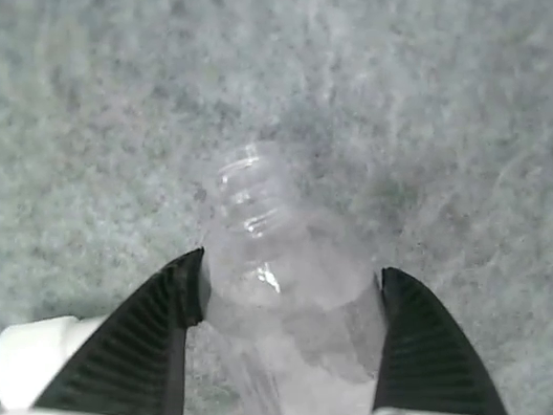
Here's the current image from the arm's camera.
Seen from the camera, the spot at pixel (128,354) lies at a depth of ninety-four millimetres.
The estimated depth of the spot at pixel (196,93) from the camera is one hundred twenty-six millimetres.
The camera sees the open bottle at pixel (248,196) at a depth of one hundred thirty millimetres.
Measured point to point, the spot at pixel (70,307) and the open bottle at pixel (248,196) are sixty-three millimetres apart.
